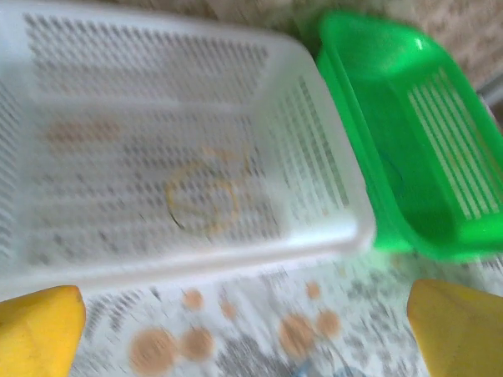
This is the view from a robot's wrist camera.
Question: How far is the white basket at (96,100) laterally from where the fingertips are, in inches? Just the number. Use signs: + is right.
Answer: -6.6

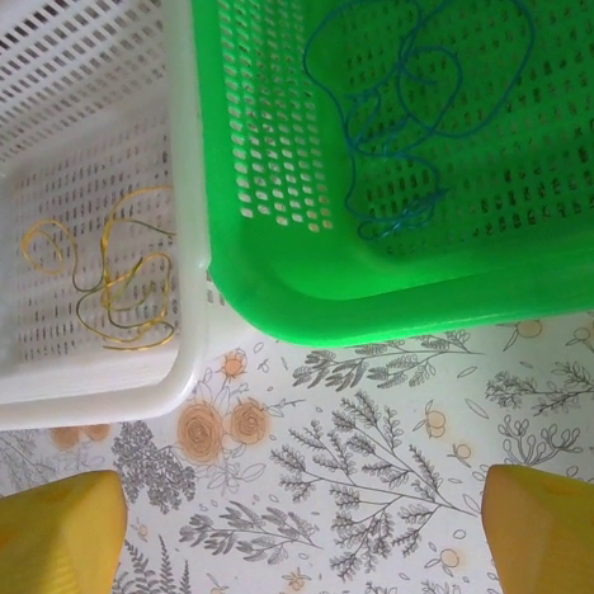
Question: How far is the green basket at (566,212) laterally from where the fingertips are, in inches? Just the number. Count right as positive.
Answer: 5.0

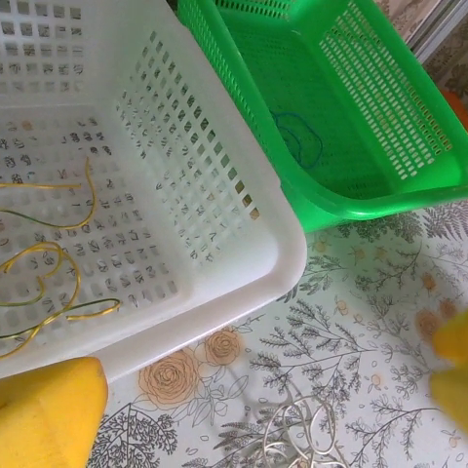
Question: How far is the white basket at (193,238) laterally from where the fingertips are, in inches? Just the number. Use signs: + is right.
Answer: -2.8

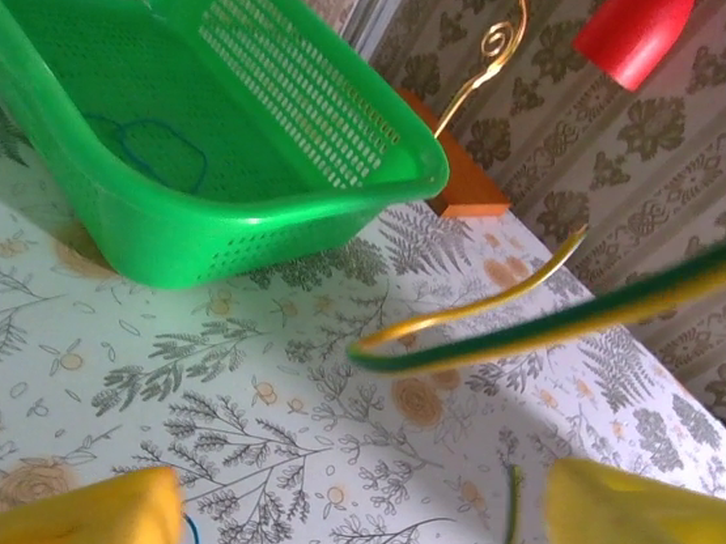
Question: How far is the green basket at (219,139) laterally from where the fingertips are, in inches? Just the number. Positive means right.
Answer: -4.4

